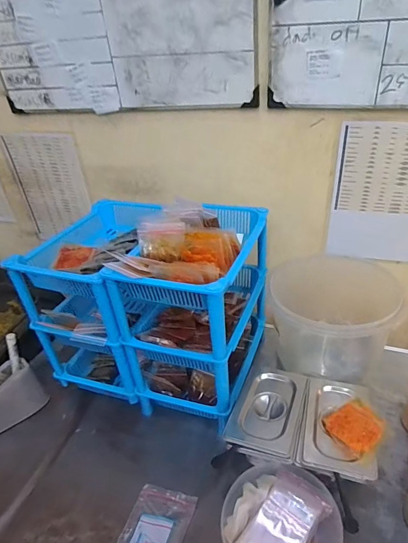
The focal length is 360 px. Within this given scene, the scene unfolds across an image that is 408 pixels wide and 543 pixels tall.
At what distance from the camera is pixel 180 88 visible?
76.9cm

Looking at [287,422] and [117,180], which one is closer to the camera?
[287,422]

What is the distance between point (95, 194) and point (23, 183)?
212 mm

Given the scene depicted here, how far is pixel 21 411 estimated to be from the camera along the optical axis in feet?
2.392

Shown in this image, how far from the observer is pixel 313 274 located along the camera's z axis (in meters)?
0.849

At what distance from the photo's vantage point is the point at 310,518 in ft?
1.589

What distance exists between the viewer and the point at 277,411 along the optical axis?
0.598 m

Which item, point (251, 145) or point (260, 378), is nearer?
point (260, 378)

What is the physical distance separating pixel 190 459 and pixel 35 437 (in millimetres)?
306

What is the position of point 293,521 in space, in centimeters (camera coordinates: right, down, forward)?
(13.3, 36.7, 48.5)

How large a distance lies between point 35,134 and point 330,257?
0.774m

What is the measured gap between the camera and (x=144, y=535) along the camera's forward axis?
0.522m

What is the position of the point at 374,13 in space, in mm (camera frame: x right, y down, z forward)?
(279, -412, 596)

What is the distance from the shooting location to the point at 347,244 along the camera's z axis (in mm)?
805

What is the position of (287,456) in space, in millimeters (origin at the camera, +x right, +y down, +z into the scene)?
(131, 288, 522)

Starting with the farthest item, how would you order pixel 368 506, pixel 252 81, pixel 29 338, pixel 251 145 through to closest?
1. pixel 29 338
2. pixel 251 145
3. pixel 252 81
4. pixel 368 506

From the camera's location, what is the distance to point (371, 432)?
525 millimetres

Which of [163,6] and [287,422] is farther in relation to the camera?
[163,6]

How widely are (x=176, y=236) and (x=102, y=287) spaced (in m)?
0.144

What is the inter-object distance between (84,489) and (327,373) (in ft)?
1.593

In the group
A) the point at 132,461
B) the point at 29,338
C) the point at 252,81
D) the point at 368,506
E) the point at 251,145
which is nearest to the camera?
the point at 368,506

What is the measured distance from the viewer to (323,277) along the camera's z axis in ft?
2.777

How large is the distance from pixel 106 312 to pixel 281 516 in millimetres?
418
